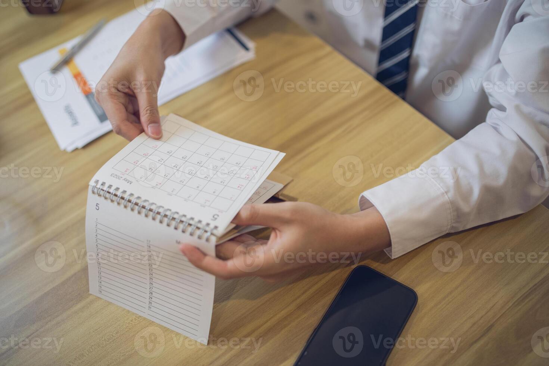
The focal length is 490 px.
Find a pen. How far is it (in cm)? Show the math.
Pixel: (78, 45)
Edges: (51, 71), (105, 20)
Size in the image = √((105 - 51)² + (71 - 20)²) = 74 px
Actual size ≈ 8.9 cm
Depth = focal length · actual size / size in the image = 490 · 8.9 / 74 = 58.9 cm
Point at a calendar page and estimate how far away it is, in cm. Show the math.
Pixel: (190, 171)
Edges: (103, 167), (266, 176)
Size in the image = √((266 - 103)² + (176 - 167)²) = 163 px
Actual size ≈ 13.6 cm
Depth = focal length · actual size / size in the image = 490 · 13.6 / 163 = 40.9 cm
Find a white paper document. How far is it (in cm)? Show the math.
Pixel: (98, 57)
Edges: (36, 98), (251, 42)
Size in the image = √((251 - 36)² + (98 - 42)²) = 222 px
Actual size ≈ 25.8 cm
Depth = focal length · actual size / size in the image = 490 · 25.8 / 222 = 56.9 cm
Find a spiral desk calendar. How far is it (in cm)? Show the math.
Pixel: (171, 218)
Edges: (123, 307), (217, 134)
Size in the image = √((217 - 123)² + (307 - 134)²) = 197 px
Actual size ≈ 16.1 cm
Depth = focal length · actual size / size in the image = 490 · 16.1 / 197 = 40.0 cm
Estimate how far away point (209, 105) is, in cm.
53.5
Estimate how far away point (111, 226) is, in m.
0.41
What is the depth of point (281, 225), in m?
0.39
